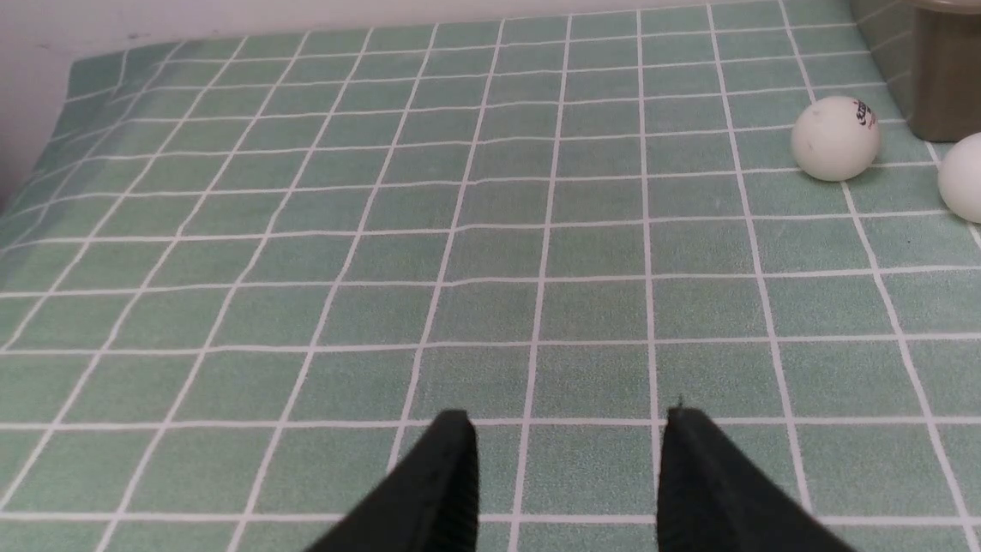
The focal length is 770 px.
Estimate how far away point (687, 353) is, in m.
0.314
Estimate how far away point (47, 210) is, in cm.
42.5
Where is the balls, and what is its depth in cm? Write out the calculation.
Position in the image: (835, 138)
Opposite edges: (835, 96), (835, 182)
Apparent size = 182 - 96 = 86 px
Actual size ≈ 4.0 cm
Depth = focal length * actual size / apparent size = 770 * 4.0 / 86 = 35.8 cm
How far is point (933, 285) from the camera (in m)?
0.329
